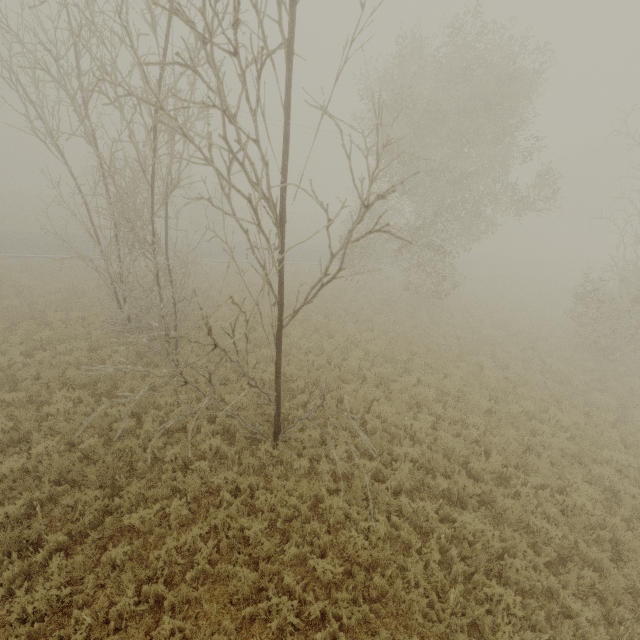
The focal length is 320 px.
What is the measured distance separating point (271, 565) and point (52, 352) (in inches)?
425

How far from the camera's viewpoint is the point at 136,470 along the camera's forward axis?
7.83m

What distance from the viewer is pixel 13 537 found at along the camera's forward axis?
229 inches

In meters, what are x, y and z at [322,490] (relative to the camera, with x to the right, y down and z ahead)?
(0.06, 4.02, 7.54)

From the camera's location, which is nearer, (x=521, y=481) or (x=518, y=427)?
(x=521, y=481)

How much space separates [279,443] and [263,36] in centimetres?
860

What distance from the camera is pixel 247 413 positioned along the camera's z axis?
9.27 meters

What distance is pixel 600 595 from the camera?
6.36 metres

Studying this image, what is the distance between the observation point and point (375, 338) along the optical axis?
15.2 metres

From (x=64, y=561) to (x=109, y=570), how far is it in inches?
30.3

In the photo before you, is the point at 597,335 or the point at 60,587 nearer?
the point at 60,587

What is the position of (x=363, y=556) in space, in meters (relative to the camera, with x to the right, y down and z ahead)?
(0.81, 4.43, 5.99)

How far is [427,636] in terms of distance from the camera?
5.52 m

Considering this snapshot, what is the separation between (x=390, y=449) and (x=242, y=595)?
488 cm

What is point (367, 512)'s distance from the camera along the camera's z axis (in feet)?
23.1

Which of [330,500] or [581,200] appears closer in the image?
[330,500]

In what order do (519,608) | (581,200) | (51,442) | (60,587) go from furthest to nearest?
1. (581,200)
2. (51,442)
3. (519,608)
4. (60,587)

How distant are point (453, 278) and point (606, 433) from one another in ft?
29.3

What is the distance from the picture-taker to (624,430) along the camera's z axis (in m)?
10.6

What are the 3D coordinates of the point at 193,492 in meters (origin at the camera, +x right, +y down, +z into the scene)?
(-2.88, 3.93, 7.30)

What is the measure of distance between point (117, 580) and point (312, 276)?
60.2ft

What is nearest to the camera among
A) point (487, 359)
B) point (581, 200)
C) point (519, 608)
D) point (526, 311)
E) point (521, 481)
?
point (519, 608)
